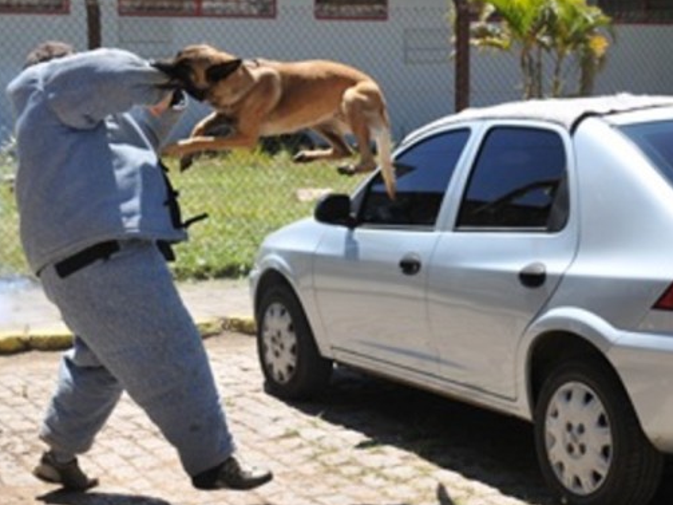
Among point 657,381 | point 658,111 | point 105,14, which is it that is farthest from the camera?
point 105,14

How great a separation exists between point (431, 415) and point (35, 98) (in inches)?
114

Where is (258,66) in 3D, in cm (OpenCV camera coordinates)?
(-32, -77, 558)

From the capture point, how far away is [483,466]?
6072mm

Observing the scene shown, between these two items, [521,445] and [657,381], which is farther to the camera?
[521,445]

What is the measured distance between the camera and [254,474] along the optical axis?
17.5ft

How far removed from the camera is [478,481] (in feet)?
19.2

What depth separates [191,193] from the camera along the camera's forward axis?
15535 millimetres

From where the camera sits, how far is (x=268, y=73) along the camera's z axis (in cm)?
560

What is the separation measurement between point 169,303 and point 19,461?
1607 millimetres

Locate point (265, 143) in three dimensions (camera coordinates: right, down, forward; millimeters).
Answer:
(-632, -966, 11976)

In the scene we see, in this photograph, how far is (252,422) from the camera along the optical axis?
22.7ft

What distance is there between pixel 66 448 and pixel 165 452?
0.87m

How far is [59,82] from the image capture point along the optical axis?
4.97 metres

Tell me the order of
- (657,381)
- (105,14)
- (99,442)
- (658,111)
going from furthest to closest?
(105,14), (99,442), (658,111), (657,381)

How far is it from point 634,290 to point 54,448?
249 centimetres

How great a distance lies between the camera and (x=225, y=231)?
1270 centimetres

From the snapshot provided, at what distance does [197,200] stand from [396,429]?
863 cm

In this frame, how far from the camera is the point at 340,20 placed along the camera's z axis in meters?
22.9

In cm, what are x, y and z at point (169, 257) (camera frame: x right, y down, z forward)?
(-67, 2, 535)

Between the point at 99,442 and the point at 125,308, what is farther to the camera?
the point at 99,442

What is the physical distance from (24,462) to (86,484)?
0.62 m
